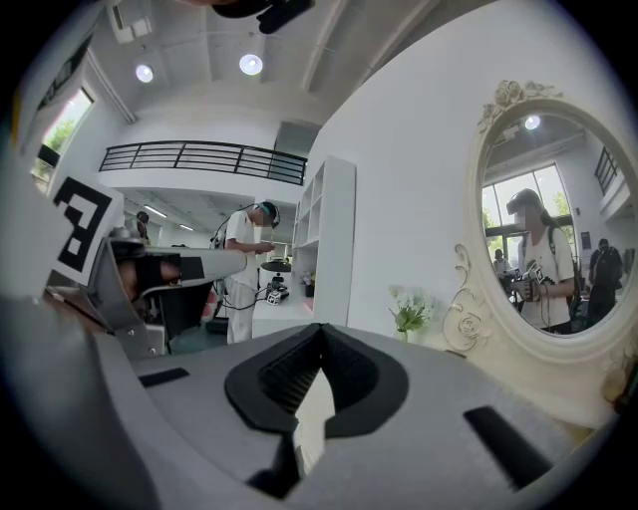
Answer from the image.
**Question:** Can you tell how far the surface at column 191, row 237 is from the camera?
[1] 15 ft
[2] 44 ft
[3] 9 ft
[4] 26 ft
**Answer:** 1

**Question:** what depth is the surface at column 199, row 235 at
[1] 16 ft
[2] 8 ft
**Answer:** 1

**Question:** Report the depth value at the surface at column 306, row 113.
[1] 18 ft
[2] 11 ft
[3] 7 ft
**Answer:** 2

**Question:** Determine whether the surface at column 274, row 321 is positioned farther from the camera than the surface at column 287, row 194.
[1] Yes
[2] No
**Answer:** 2

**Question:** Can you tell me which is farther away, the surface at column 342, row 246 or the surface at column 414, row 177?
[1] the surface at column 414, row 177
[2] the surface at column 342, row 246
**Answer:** 2

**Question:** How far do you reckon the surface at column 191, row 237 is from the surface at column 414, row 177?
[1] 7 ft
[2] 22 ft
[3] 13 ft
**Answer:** 2

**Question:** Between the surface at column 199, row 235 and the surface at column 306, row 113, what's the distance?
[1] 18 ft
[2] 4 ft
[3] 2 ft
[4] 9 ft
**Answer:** 1

